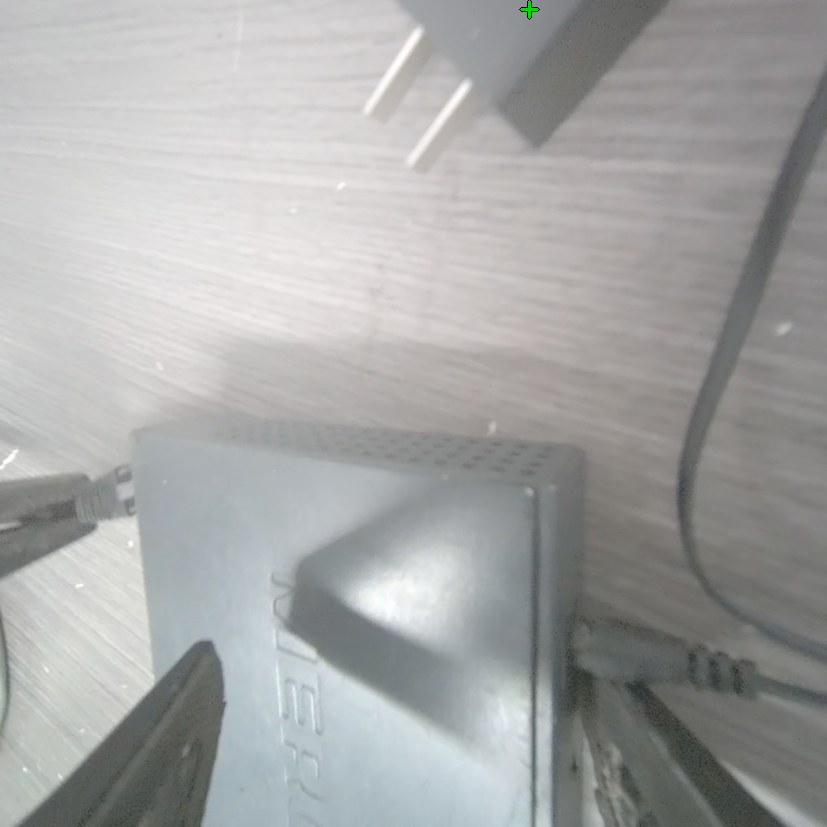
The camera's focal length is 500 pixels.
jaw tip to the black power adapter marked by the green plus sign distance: 10.2 centimetres
